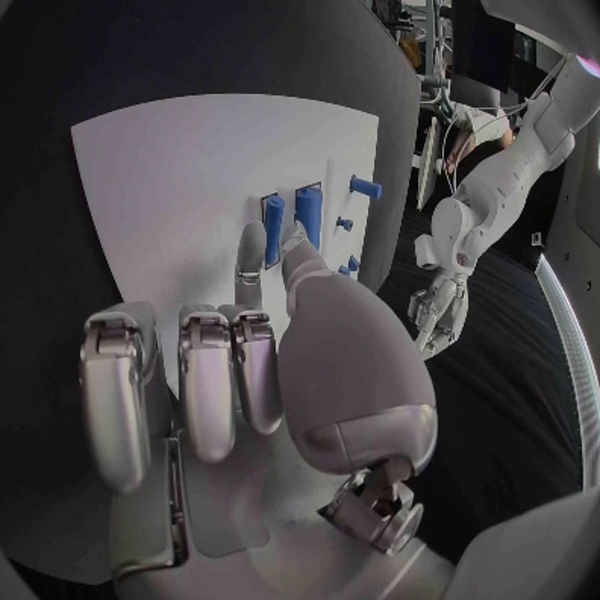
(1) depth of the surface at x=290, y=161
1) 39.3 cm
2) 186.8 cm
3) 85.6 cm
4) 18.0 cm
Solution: 4
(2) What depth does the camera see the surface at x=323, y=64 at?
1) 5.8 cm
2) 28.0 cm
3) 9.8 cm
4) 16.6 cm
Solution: 4
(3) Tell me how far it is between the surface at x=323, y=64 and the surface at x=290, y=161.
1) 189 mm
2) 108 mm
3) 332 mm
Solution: 2
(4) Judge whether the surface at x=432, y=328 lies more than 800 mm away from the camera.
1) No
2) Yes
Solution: 1
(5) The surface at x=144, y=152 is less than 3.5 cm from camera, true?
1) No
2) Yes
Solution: 1
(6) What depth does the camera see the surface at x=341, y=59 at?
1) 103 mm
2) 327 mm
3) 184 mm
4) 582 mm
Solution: 3
